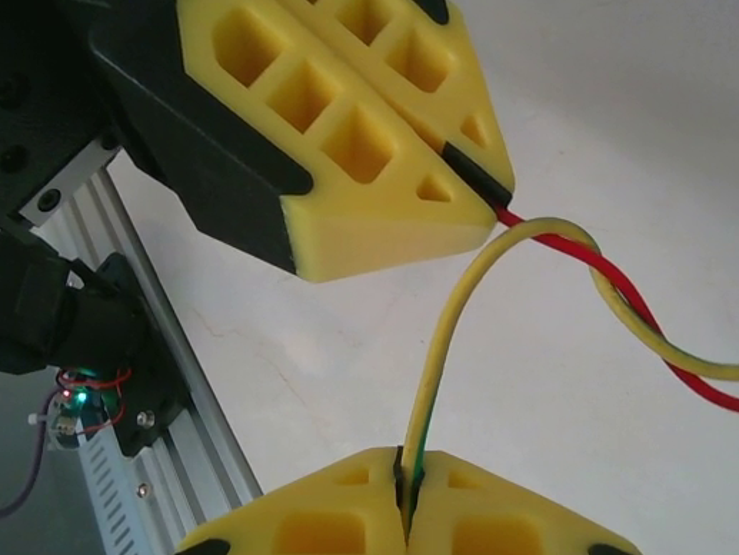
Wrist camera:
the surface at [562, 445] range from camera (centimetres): 26.9
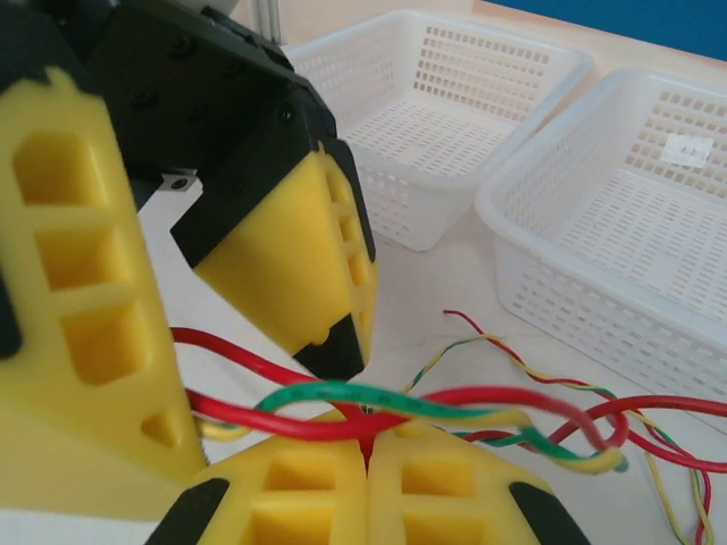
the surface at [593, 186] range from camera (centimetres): 46.9
